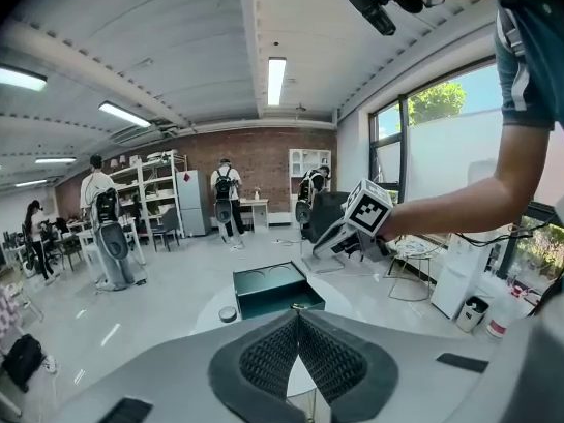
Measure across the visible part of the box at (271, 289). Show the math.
Physical size ≈ 25.6 cm
Endpoints: (235, 294), (309, 284)
Apparent size = √((309 − 235)² + (294 − 284)²) = 75 px
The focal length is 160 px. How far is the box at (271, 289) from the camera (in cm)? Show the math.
Depth = focal length × physical size / apparent size = 160 × 25.6 / 75 = 54.6 cm
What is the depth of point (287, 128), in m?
3.649
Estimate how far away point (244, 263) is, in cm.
230.5
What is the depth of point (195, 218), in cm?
336.8
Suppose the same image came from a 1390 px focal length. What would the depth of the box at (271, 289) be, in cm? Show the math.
Depth = focal length × physical size / apparent size = 1390 × 25.6 / 75 = 474.5 cm
